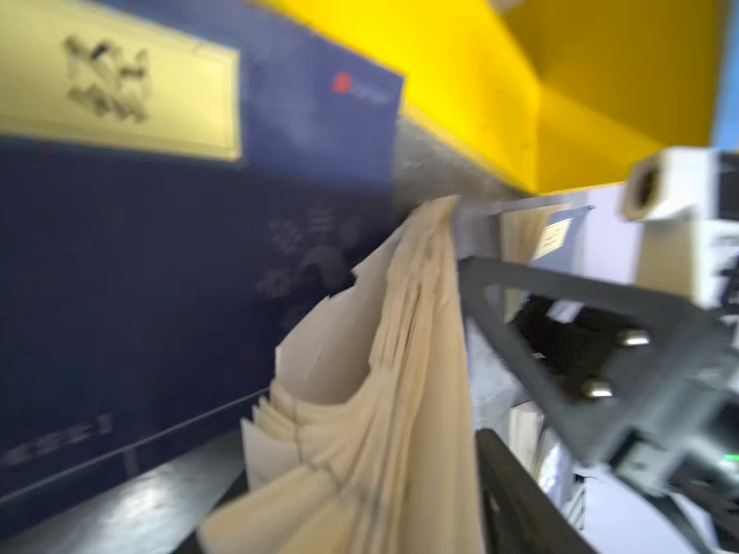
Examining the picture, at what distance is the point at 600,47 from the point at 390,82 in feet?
0.846

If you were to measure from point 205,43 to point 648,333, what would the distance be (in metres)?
0.168

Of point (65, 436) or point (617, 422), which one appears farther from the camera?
point (617, 422)

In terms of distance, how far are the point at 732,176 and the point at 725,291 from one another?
50 mm

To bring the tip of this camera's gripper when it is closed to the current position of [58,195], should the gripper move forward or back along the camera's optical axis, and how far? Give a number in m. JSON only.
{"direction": "back", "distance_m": 0.018}

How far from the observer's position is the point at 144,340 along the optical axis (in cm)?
9.1

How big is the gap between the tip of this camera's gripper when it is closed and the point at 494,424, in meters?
0.231

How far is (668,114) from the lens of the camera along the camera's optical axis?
23.5 cm

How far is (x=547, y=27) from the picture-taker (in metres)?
0.302

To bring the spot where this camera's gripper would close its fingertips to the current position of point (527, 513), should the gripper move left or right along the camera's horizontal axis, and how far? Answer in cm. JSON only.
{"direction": "right", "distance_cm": 3.0}

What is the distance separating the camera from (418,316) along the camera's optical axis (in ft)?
0.348

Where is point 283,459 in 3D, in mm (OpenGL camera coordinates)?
(-23, -45, -84)

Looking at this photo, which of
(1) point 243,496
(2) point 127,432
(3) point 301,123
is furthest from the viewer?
(3) point 301,123

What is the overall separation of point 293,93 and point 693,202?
17.8 centimetres

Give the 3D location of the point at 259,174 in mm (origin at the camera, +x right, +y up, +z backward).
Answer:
(-38, 34, -111)

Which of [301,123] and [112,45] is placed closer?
[112,45]

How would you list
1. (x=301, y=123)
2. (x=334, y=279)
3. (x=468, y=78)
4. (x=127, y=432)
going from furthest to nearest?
(x=468, y=78), (x=334, y=279), (x=301, y=123), (x=127, y=432)

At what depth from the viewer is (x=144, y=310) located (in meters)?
0.091

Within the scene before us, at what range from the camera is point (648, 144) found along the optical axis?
9.63 inches

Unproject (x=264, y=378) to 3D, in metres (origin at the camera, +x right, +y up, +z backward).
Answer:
(-0.039, -0.035, -0.118)

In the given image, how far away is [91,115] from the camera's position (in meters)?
0.079

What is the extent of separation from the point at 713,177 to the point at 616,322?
86 millimetres

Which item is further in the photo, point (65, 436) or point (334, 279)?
point (334, 279)

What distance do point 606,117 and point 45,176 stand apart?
359 mm

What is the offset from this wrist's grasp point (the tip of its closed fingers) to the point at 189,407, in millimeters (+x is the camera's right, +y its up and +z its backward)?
(-59, 11, -6)

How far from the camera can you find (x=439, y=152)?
209mm

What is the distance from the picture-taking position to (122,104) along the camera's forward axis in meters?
0.083
